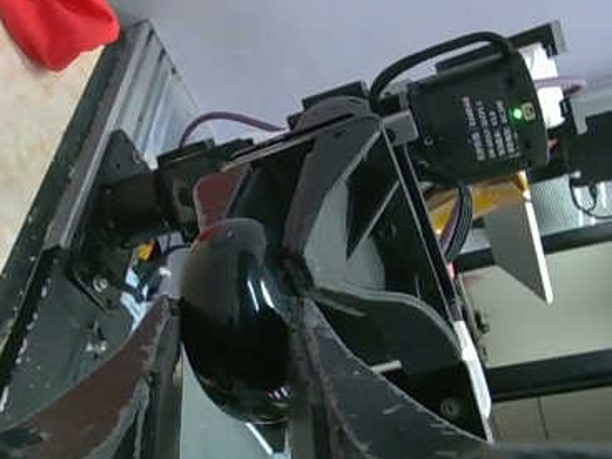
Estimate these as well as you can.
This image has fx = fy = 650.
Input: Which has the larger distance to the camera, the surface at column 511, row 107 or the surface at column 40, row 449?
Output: surface at column 511, row 107
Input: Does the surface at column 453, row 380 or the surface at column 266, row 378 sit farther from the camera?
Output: surface at column 453, row 380
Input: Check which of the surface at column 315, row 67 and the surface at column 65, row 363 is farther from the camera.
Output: surface at column 315, row 67
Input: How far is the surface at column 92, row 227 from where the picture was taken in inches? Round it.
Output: 22
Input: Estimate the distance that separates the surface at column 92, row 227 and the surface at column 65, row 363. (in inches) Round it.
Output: 5
